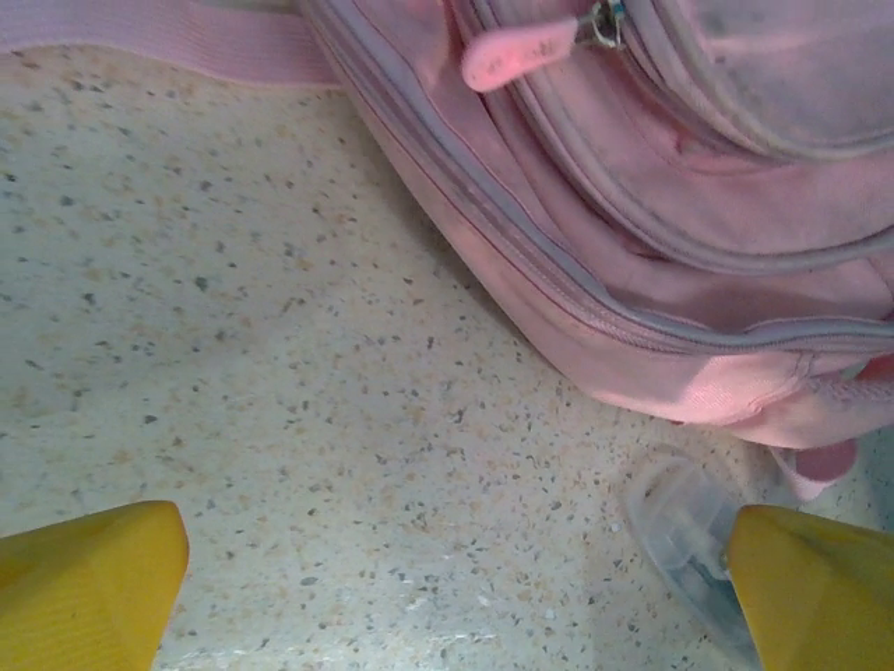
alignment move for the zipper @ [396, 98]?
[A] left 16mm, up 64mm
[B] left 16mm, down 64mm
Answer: [A] left 16mm, up 64mm
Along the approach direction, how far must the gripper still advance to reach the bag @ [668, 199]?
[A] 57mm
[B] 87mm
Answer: [B] 87mm
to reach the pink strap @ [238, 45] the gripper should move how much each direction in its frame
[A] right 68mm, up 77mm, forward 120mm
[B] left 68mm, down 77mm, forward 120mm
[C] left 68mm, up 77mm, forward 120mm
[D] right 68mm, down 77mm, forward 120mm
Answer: [C] left 68mm, up 77mm, forward 120mm
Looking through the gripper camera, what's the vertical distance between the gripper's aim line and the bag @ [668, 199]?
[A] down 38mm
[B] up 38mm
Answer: [B] up 38mm
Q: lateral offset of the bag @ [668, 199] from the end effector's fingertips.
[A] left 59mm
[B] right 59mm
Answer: [B] right 59mm
